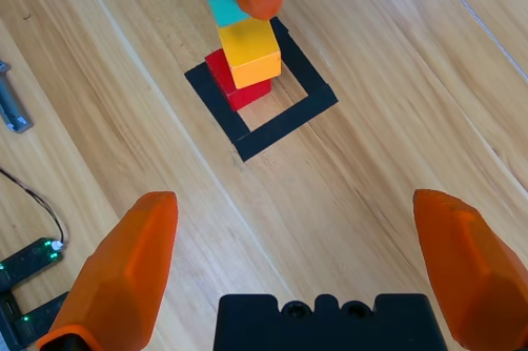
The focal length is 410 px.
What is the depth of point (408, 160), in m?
0.364
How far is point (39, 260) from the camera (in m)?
0.346
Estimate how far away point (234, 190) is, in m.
0.363
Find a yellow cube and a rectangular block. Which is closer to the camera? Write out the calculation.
Yellow cube: at (250, 46), depth ≈ 29.8 cm
Rectangular block: at (243, 97), depth ≈ 36.3 cm
Comparison: 29.8 < 36.3
Closer: yellow cube
